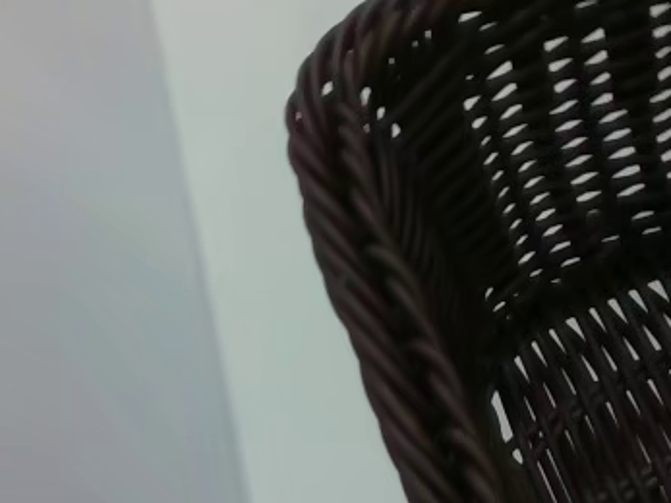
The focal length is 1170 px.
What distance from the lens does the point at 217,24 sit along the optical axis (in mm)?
597

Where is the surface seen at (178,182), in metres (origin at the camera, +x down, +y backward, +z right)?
(-0.031, -0.537, -0.072)

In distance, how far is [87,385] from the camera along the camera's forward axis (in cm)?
39.0

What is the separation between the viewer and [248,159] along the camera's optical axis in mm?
544

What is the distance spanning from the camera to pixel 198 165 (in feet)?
1.810

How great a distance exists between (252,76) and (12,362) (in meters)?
0.252

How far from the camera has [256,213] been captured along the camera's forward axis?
526mm

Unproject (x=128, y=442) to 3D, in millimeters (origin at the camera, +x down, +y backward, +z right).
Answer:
(65, -395, -70)

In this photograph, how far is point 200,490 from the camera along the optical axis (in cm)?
41.9

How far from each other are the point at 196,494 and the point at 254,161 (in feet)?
0.594

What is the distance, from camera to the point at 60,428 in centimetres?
36.3

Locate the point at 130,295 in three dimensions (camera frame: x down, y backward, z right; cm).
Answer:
(1.7, -44.6, -7.8)

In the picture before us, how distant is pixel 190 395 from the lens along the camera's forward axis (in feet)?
1.468

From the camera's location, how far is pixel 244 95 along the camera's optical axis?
56.5 cm
